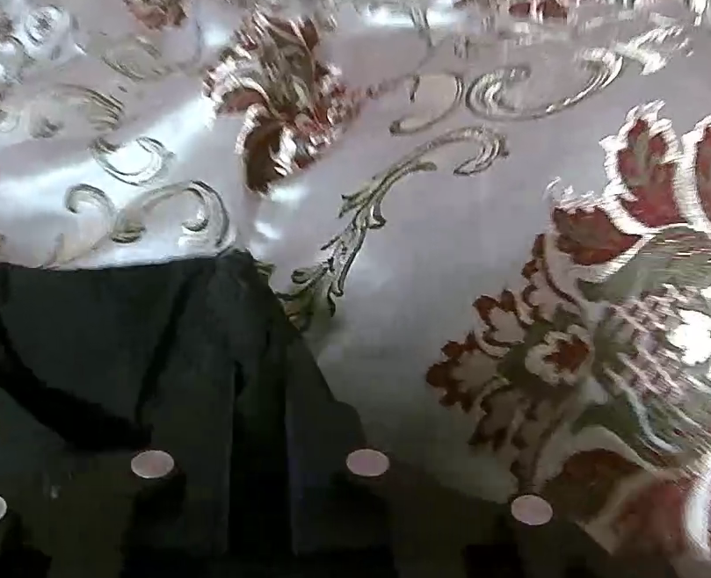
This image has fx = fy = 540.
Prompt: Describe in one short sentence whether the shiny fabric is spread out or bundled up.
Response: The shiny fabric is spread out.

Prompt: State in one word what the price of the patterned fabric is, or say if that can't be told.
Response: Unknown

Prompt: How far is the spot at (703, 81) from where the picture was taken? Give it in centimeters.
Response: 16.5 cm, roughly.

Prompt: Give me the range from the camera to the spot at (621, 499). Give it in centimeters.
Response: Its depth is about 12.8 cm.

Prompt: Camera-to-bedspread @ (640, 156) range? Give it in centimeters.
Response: Looks like 16.6 cm.

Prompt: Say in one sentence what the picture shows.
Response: A shiny pale fabric with red flowers and curling scrolls fills most of the view, with something black at the lower left and a few pale pinkish ovals along the bottom.

